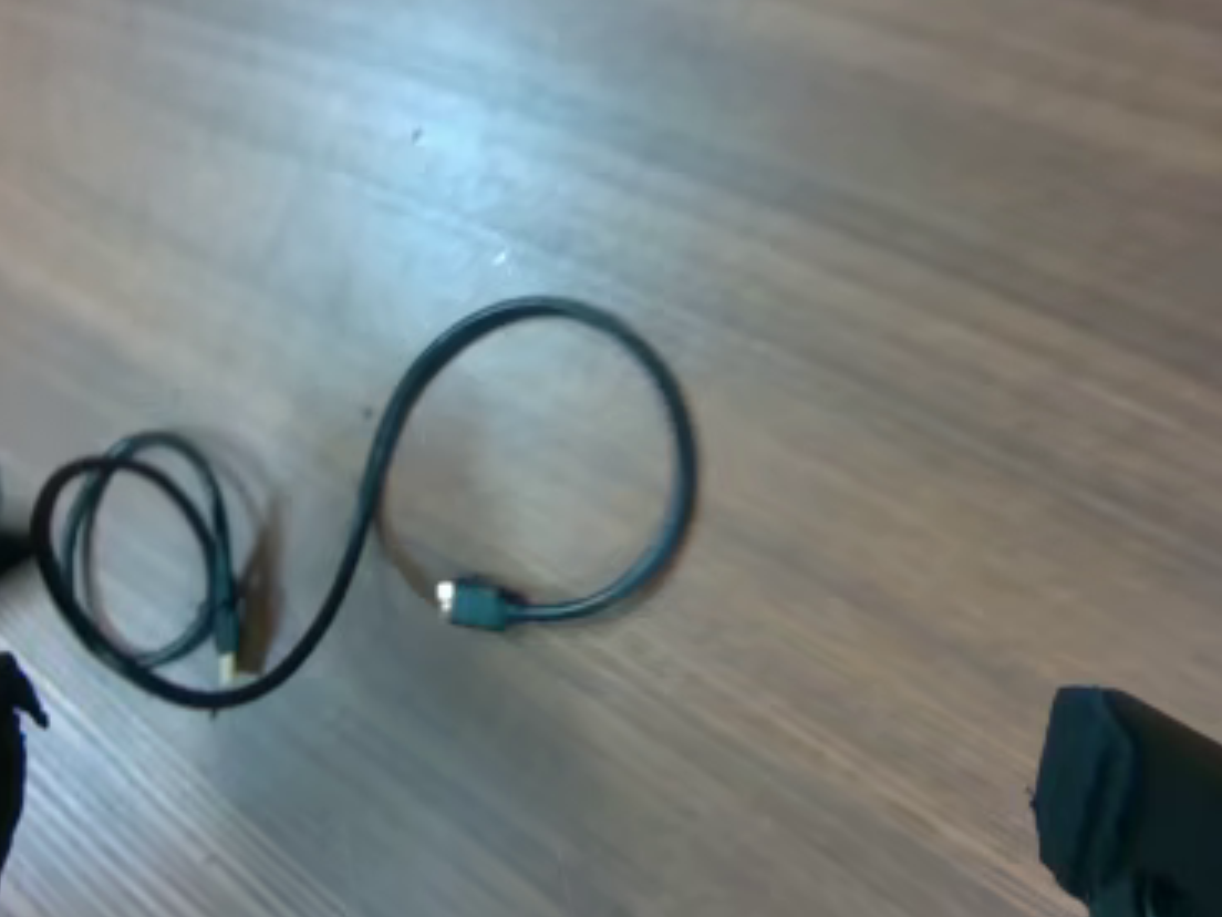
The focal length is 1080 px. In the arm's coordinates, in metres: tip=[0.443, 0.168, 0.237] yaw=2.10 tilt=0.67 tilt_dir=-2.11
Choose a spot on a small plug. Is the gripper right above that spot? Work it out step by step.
Small plug: at (473, 599)
Where the gripper would land: (845, 577)
Gap right in the picture: about -0.122 m
Gap up in the picture: about -0.011 m
Picture right, in the arm's axes = (cos(yaw), sin(yaw)) = (cos(2.10), sin(2.10)) = (-0.505, 0.863)
Picture up, in the arm's axes = (-sin(yaw), cos(yaw)) = (-0.863, -0.505)
Move = gap right * picture right + gap up * picture up = -0.122 * (-0.505, 0.863) + (-0.011) * (-0.863, -0.505) = (0.071, -0.100) m
New position = tip + move = (0.443, 0.168) + (0.071, -0.100) = (0.514, 0.068) m
Distance to move = sqrt(0.071^2 + (-0.100)^2) = 0.123 m
Lined up (within 0.02 m)? 0.123 >= 0.02, so no
